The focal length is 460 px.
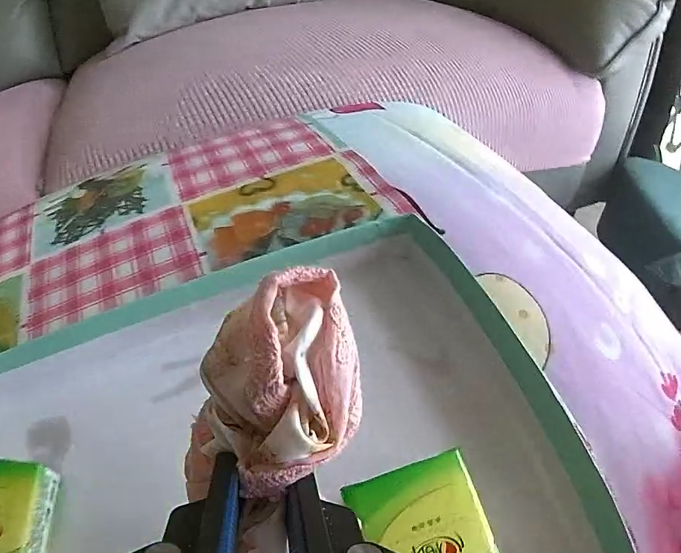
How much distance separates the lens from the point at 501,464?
0.170 meters

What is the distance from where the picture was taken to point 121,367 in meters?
0.210

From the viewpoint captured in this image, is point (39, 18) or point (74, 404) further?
point (39, 18)

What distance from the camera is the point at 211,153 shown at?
353 mm

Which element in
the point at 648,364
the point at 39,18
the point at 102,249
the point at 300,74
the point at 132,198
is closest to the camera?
the point at 648,364

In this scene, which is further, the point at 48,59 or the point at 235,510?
the point at 48,59

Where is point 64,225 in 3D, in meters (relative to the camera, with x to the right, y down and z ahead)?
(-0.206, -0.045, 0.303)

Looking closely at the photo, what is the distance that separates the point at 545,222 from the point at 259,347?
0.252m

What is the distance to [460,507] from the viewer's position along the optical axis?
0.139m

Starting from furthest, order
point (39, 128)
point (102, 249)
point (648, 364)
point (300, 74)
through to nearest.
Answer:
point (39, 128)
point (300, 74)
point (102, 249)
point (648, 364)

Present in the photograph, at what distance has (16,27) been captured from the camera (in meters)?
0.635

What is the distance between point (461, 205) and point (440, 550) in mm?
215

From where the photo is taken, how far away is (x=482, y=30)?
1.981ft

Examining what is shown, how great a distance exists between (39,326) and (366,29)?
22.09 inches

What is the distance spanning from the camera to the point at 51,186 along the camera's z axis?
41.0 centimetres

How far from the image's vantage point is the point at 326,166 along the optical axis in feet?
1.075

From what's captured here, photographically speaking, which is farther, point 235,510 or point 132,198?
point 132,198

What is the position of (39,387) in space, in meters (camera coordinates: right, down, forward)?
(-0.159, 0.055, 0.200)

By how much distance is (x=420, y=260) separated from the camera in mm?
237

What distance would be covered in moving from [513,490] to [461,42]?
1.913 feet

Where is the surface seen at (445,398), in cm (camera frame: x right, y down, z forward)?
(4.7, 5.2, 19.3)

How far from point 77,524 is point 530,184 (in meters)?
0.368

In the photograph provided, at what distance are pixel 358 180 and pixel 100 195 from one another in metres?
0.200
